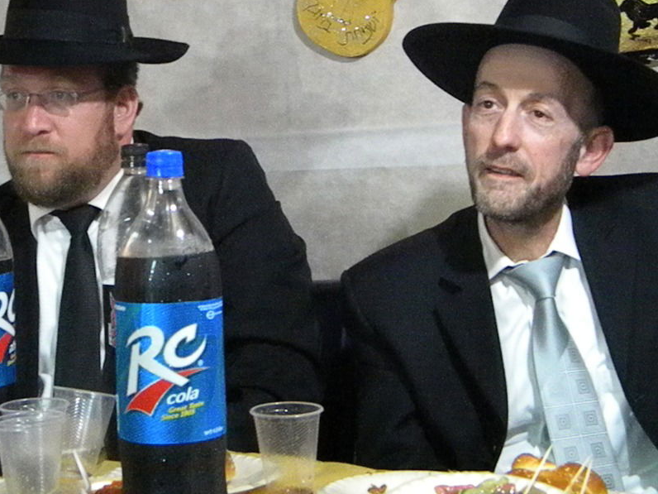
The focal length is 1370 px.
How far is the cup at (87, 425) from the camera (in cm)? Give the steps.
Endpoints: (89, 390), (89, 475)
True size ≈ 8.7 cm
Apparent size = 475 - 390 = 85 px
Depth = focal length × true size / apparent size = 1370 × 8.7 / 85 = 140.2 cm
